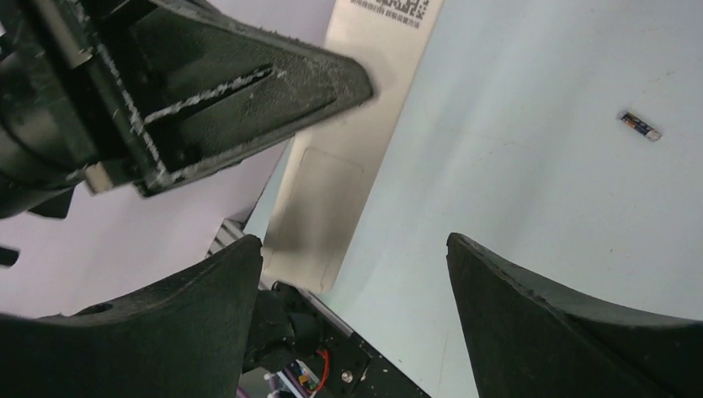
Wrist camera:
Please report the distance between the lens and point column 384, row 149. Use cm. Approximately 13.5 cm
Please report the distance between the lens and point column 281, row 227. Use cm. Approximately 14.8 cm
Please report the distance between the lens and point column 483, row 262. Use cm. Approximately 11.0 cm
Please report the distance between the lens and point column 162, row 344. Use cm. Approximately 7.5 cm
